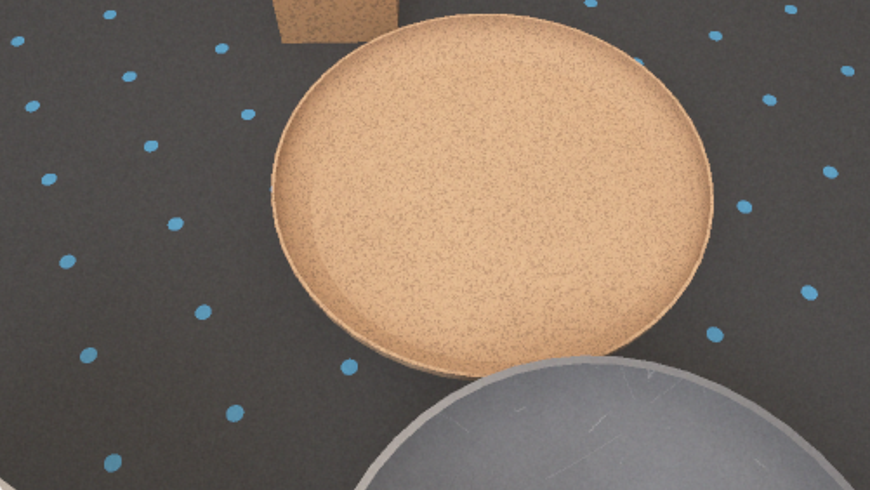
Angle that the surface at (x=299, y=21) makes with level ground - 90°
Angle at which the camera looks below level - 60°
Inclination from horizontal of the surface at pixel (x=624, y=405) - 52°
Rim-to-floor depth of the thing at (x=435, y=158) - 0.7 inches
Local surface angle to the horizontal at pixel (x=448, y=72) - 2°
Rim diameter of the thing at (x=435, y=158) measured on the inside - 7.1 inches
